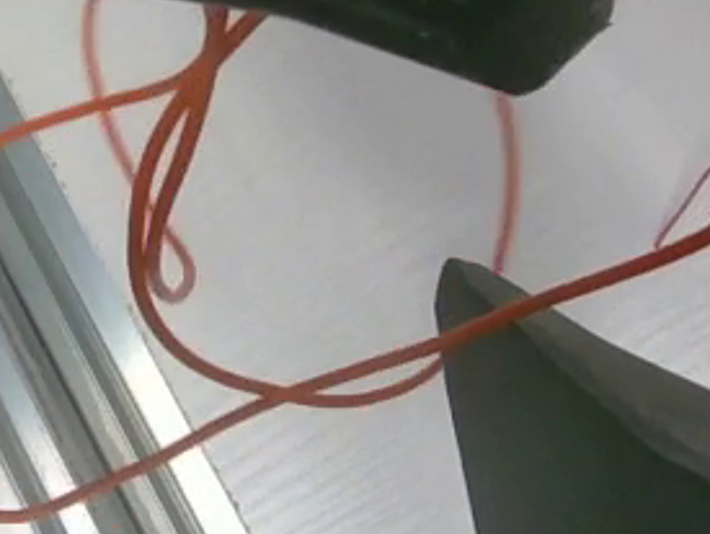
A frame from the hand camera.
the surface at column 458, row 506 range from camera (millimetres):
287
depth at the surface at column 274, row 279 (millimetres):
290
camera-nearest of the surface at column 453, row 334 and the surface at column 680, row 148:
surface at column 453, row 334
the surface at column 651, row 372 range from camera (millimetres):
110
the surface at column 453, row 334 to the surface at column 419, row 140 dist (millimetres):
140
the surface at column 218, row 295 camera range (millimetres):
292
